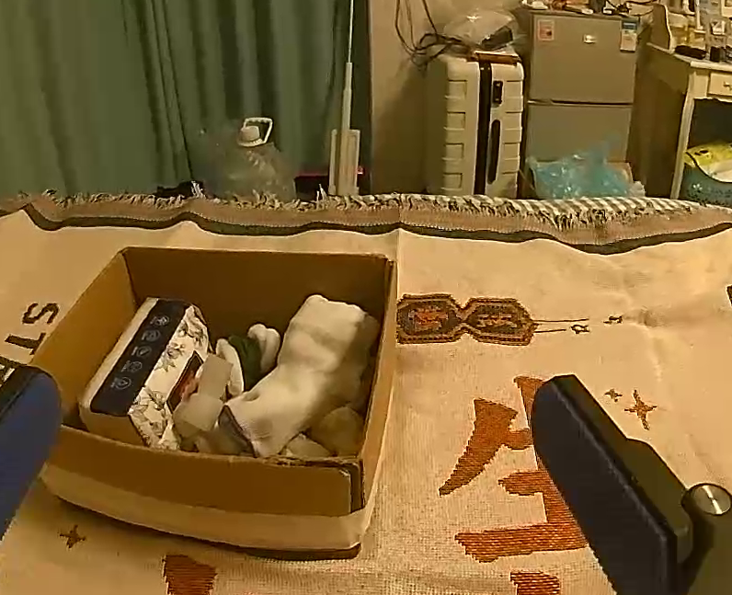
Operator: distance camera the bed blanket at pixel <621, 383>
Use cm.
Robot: That's 45 cm.
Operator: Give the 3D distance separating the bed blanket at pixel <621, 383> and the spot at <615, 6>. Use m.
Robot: Roughly 1.81 m in a straight line.
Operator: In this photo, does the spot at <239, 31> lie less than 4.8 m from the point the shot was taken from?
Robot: Yes
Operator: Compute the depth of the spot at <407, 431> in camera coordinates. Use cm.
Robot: Depth: 42 cm.
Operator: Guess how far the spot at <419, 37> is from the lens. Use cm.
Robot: Maybe 198 cm.
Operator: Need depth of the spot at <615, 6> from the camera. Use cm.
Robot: About 171 cm.
